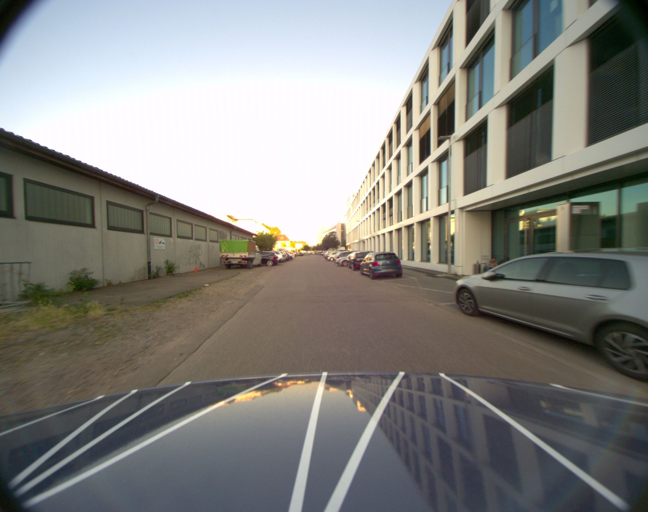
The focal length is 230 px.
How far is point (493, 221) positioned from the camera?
10978 mm

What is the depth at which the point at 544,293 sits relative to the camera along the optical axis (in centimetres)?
353

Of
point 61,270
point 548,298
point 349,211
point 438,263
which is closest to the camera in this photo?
point 548,298

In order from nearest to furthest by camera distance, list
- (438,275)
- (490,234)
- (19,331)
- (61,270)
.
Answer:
(19,331) < (61,270) < (490,234) < (438,275)

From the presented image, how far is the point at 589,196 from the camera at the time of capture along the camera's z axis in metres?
7.70

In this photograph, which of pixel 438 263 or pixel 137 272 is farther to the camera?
pixel 438 263

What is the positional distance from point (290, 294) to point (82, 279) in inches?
254

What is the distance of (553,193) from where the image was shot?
7.28m

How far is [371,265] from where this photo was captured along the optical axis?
12.1 m

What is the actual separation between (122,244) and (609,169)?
14980 mm

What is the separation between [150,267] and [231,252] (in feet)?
20.2

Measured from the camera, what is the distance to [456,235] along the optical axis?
37.6 ft

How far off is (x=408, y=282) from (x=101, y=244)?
475 inches

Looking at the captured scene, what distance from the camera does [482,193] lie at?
955 centimetres

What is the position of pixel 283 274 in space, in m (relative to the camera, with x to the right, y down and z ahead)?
(-2.85, 1.11, 15.37)

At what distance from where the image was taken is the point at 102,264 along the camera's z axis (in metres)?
7.77

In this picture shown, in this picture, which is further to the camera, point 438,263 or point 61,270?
point 438,263

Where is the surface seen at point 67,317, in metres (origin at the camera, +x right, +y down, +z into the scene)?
(-5.04, 1.15, 4.46)

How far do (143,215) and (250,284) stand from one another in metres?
5.39

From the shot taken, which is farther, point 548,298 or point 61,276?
point 61,276

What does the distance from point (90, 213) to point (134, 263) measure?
100 inches

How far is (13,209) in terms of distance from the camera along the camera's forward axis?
5.41 m

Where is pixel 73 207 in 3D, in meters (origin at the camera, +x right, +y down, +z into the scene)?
(-7.59, -1.53, 6.86)
